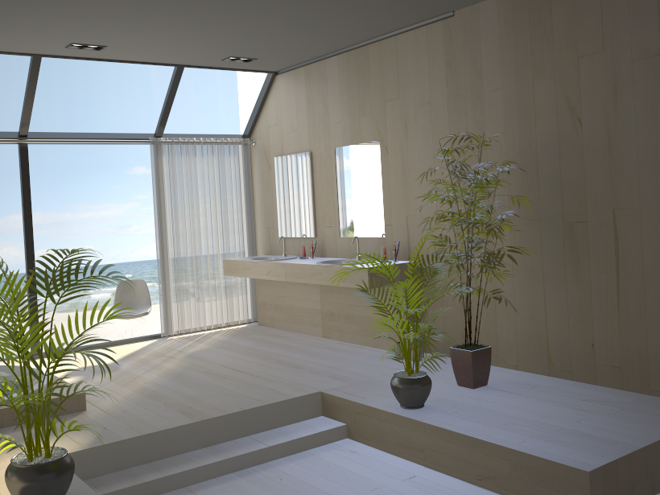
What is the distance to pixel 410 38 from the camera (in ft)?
19.5

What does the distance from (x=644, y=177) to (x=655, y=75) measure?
2.04 ft

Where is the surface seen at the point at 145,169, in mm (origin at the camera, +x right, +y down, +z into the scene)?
(-4550, -1921, 17309)

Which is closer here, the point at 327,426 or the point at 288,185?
the point at 327,426

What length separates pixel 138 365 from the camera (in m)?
6.18

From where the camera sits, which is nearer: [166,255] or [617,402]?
[617,402]

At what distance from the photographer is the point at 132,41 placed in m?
5.80

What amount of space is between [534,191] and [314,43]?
2474mm

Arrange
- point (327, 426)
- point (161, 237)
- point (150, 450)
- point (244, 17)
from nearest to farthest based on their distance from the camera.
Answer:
point (150, 450), point (327, 426), point (244, 17), point (161, 237)

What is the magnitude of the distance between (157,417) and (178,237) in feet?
10.3

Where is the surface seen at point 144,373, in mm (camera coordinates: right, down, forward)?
(-1535, 1036, 5888)

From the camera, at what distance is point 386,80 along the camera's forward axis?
6.20 meters

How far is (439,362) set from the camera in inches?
226

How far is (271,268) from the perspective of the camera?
273 inches

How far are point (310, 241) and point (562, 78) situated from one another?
322 centimetres

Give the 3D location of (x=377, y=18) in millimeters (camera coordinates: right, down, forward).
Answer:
(375, -1818, 5607)

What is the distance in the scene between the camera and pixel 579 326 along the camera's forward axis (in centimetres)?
492

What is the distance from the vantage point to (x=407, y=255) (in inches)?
244

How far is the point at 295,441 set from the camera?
4579 mm

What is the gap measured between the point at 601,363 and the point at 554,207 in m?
1.08

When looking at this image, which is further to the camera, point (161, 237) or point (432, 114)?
point (161, 237)

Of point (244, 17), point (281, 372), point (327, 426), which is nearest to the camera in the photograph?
point (327, 426)

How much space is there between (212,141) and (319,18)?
259cm
